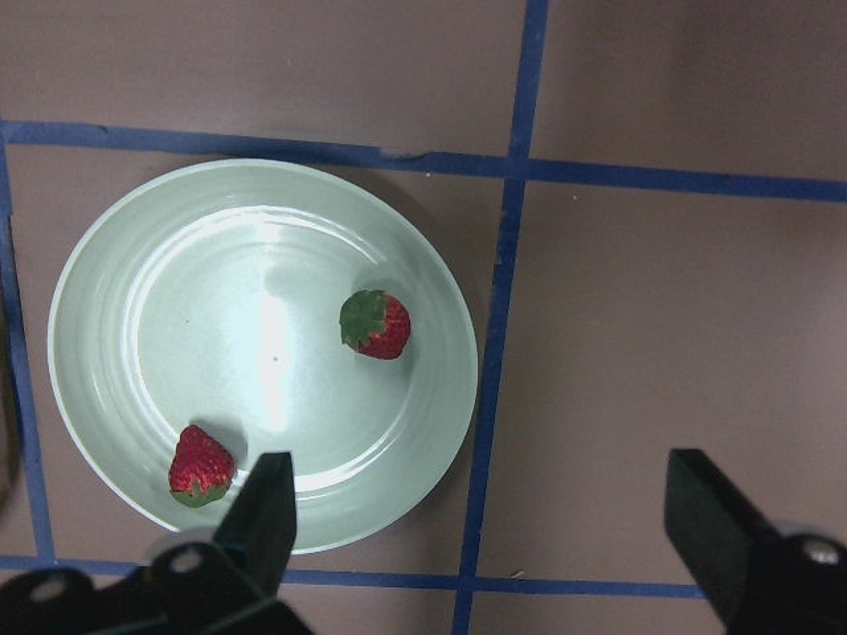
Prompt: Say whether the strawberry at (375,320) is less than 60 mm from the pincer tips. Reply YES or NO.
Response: NO.

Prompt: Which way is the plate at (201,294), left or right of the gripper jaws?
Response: Left.

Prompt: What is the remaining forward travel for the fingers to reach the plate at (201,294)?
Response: 14.1 cm.

